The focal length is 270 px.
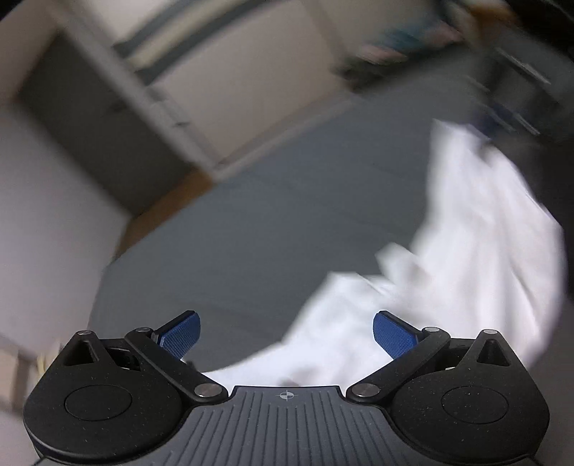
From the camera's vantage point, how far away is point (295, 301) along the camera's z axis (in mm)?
304

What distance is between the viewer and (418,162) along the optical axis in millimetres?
319

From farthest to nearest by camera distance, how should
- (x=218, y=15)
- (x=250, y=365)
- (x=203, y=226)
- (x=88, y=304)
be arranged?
(x=88, y=304), (x=218, y=15), (x=203, y=226), (x=250, y=365)

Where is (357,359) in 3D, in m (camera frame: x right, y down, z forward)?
(0.072, 0.108, 0.229)

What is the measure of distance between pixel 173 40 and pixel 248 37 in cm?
45.2

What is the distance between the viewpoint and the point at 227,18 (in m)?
1.160

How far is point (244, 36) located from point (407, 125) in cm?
141.5

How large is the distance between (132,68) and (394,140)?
5.567 ft

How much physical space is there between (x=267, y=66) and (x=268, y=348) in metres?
1.639

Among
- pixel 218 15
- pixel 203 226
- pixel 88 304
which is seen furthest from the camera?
pixel 88 304

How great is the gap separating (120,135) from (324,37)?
5.683 feet

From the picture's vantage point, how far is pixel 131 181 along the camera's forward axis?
220.8cm

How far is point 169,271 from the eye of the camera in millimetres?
503

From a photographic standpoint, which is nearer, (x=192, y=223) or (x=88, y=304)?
(x=192, y=223)

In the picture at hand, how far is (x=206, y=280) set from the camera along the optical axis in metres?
0.420

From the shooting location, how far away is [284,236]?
0.379 metres

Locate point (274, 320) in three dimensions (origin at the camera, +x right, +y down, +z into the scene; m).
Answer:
(-0.006, 0.089, 0.304)

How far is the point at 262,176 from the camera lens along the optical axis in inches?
19.91

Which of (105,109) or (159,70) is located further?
(105,109)

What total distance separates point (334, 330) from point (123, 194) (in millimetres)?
2604

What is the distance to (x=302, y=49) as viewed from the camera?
1352 millimetres

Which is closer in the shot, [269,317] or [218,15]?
[269,317]

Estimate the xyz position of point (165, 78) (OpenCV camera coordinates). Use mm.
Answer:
(-708, -1014, 1366)
